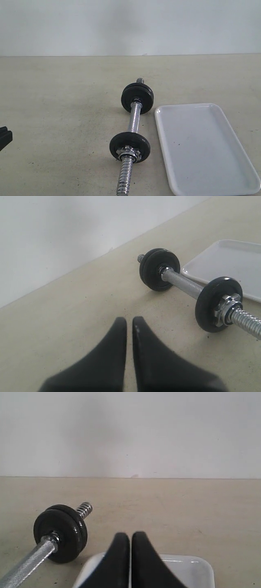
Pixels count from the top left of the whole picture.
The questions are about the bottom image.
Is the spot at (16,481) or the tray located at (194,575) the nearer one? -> the tray located at (194,575)
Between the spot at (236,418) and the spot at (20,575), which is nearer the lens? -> the spot at (20,575)
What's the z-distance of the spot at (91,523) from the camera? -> about 57 centimeters
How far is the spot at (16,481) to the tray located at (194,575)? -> about 64 centimeters
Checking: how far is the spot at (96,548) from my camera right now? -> about 49 centimeters
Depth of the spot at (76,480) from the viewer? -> about 80 centimeters
